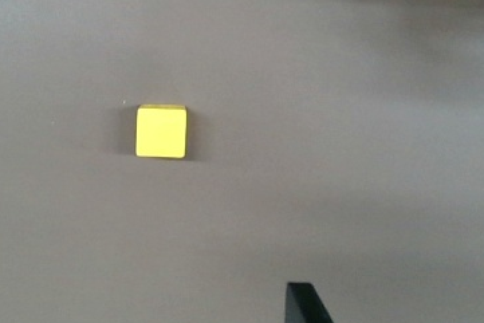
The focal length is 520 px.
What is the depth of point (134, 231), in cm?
58.8
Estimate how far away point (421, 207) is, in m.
0.580
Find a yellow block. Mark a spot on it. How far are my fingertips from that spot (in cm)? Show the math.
Where the fingertips would meet: at (138, 295), depth ≈ 16.4 cm
Yellow block: at (161, 123), depth ≈ 52.8 cm
Ahead = object depth - fingertip depth = 52.8 - 16.4 = 36.4 cm
Right of the fingertips ≈ 0.0 cm
Down from the fingertips ≈ -4.2 cm
Straight-line distance = √(ahead² + right² + down²) = √(36.4² + 0.0² + (-4.2)²) = 36.6 cm
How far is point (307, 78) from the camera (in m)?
0.569
